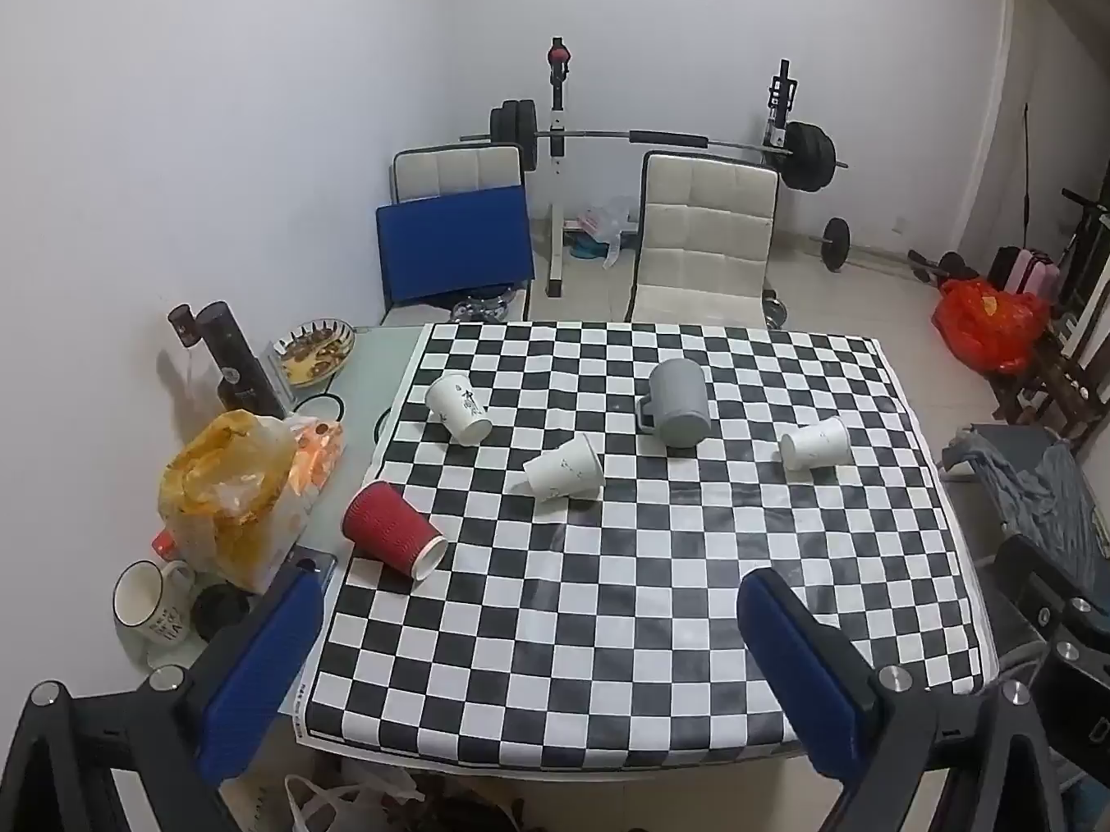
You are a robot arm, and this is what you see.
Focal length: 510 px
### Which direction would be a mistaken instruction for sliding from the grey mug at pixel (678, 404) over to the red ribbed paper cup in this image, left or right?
right

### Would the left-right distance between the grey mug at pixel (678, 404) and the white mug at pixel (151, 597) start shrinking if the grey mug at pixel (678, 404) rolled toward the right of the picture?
no

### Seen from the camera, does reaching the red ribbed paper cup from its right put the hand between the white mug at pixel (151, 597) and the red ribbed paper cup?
no

